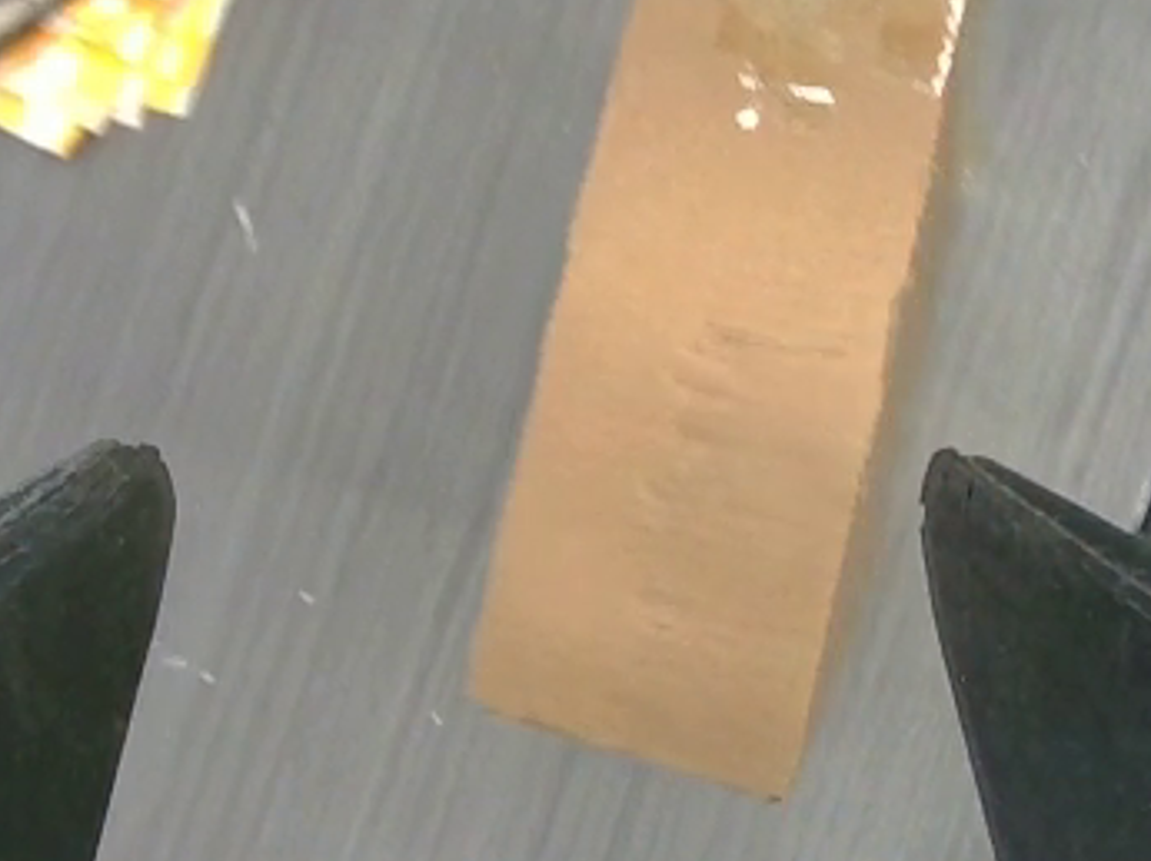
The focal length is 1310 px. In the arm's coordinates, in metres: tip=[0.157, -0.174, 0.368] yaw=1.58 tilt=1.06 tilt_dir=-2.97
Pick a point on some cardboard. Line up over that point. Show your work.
Cardboard: pixel (696, 506)
Where the gripper would land: (691, 485)
Gap right in the picture ≈ 0.001 m
Gap up in the picture ≈ -0.004 m
Picture right, in the arm's axes = (cos(yaw), sin(yaw)) = (cos(1.58), sin(1.58)) = (-0.009, 1.000)
Picture up, in the arm's axes = (-sin(yaw), cos(yaw)) = (-1.000, -0.009)
Move = gap right * picture right + gap up * picture up = 0.001 * (-0.009, 1.000) + (-0.004) * (-1.000, -0.009) = (0.004, 0.001) m
Goal = tip + move = (0.157, -0.174) + (0.004, 0.001) = (0.161, -0.173) m
Distance to move = sqrt(0.004^2 + 0.001^2) = 0.004 m
Lined up before moving (within 0.02 m)? 0.004 < 0.02, so yes
